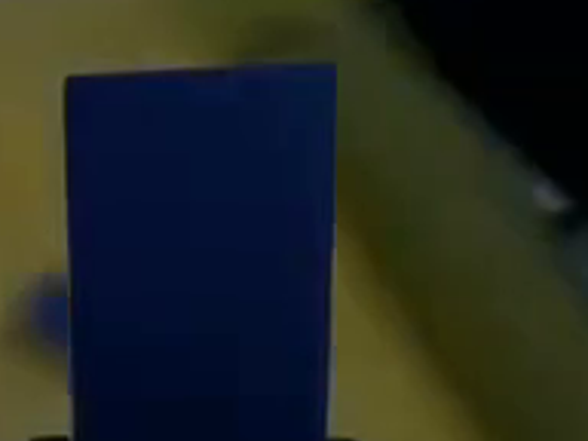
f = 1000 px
The image puts the dark blue block located at <203, 433> at a depth of 9.2 cm.
The estimated depth of the point at <44, 81> from the camera is 32.3 cm.
The point at <215, 267> sits 9.1 cm from the camera.
Measured point to point, the dark blue block located at <203, 433> and the point at <65, 13> are 24.6 cm apart.
Weighing the point at <65, 13> against the point at <185, 246> for camera distance, the nearer is the point at <185, 246>.
Measured from the camera, the point at <482, 249> is 35.9 cm away.
